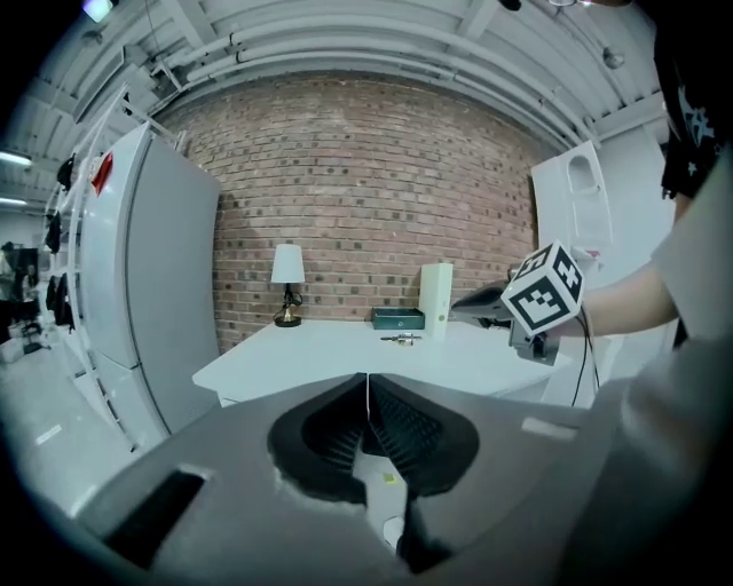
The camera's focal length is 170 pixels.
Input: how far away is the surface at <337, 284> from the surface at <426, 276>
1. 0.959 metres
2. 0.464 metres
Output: 2
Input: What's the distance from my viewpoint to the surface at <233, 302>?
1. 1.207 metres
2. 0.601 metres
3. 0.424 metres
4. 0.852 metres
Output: 4
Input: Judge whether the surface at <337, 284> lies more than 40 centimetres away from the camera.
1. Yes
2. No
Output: 1
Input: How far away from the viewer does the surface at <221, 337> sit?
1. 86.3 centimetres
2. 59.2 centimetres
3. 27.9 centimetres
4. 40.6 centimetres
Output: 1
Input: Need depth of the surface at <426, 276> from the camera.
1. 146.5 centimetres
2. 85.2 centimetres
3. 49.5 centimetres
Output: 2
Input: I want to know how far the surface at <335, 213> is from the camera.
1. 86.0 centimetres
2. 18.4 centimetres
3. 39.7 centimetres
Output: 1
